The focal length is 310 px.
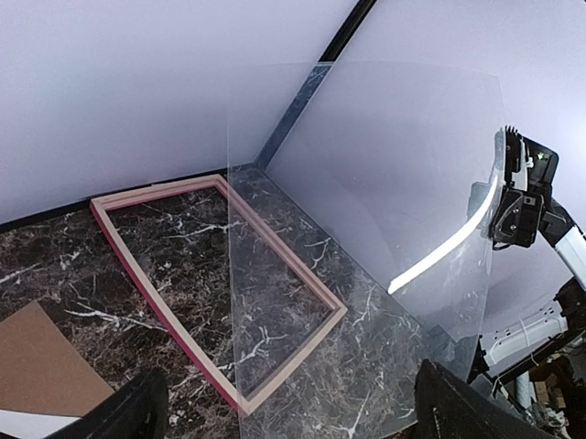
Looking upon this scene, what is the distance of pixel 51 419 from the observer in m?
0.237

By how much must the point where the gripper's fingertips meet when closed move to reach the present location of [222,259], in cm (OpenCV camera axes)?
(-12.0, 1.8, 48.9)

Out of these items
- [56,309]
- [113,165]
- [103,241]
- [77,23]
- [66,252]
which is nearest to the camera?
[77,23]

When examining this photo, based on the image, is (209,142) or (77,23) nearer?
(77,23)

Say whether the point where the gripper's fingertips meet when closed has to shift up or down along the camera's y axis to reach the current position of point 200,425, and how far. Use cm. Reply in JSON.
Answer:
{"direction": "down", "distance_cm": 21.3}

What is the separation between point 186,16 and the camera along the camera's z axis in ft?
1.314

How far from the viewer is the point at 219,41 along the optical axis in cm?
49.2

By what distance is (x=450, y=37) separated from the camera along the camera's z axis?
60.9 centimetres

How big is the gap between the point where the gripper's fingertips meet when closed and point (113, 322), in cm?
38.6

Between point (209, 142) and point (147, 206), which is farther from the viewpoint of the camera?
point (209, 142)

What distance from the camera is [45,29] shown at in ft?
0.820

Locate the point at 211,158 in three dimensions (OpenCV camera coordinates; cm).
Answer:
(-18.3, -15.3, 75.0)

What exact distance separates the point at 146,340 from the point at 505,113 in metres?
0.860

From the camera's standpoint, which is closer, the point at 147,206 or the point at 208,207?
the point at 147,206

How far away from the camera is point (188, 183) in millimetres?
684

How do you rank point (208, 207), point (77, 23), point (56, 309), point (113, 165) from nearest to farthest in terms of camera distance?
point (77, 23) → point (56, 309) → point (113, 165) → point (208, 207)

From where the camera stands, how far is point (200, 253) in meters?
0.561

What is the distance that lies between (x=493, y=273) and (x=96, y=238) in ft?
2.964

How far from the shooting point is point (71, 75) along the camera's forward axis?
0.328 metres

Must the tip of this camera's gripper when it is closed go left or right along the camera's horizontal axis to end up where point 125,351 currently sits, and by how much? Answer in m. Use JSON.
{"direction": "left", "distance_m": 0.216}

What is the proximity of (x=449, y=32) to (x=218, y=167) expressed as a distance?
69.6 cm

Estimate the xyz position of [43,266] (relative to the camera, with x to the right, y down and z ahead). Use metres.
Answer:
(-0.356, 0.067, 0.365)

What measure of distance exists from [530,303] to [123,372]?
930 millimetres

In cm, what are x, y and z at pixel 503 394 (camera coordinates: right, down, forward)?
(67.8, 54.0, 70.9)

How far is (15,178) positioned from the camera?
350 millimetres

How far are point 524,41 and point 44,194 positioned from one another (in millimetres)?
1049

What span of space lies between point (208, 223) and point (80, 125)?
1.055 ft
